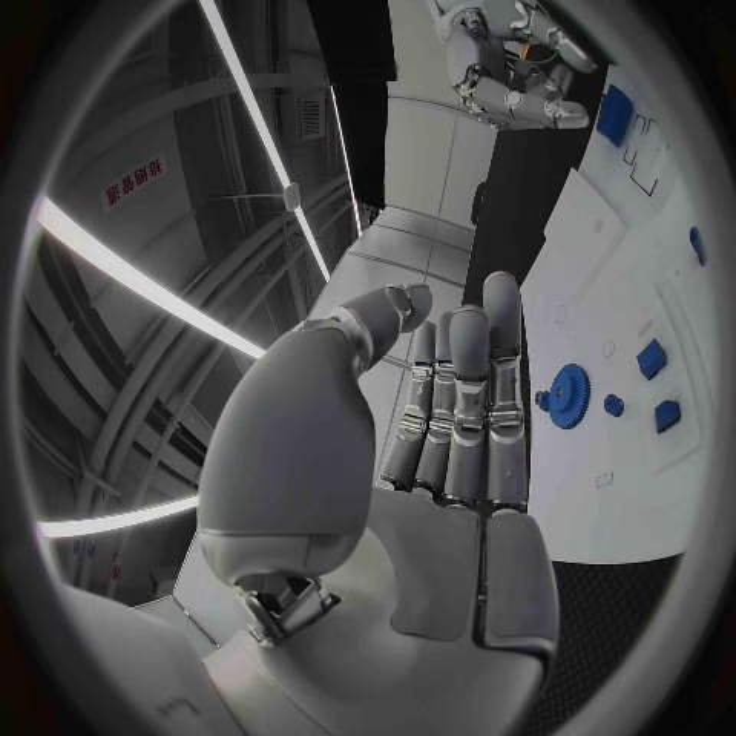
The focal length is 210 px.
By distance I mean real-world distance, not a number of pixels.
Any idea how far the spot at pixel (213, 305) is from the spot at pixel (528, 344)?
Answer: 2324 mm
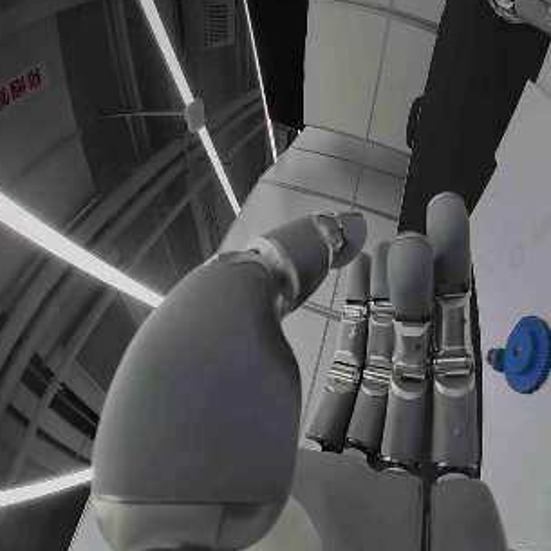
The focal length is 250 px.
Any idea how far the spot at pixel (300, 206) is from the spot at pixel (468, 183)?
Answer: 1508 mm
